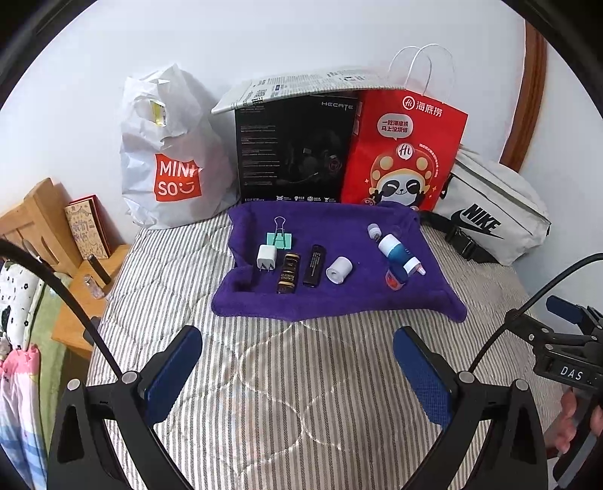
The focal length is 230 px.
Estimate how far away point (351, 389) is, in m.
0.247
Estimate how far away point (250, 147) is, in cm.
37.2
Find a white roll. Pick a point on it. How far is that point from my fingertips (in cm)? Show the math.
Where the fingertips would meet: pixel (297, 321), depth: about 13.1 cm
White roll: pixel (340, 267), depth: about 33.4 cm
Forward = object depth - fingertip depth = 33.4 - 13.1 = 20.3 cm
Right of the fingertips: about 6.2 cm
Down from the fingertips: about -2.6 cm
Distance = sqrt(forward^2 + right^2 + down^2) = sqrt(20.3^2 + 6.2^2 + (-2.6)^2) = 21.4 cm
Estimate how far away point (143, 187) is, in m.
0.331
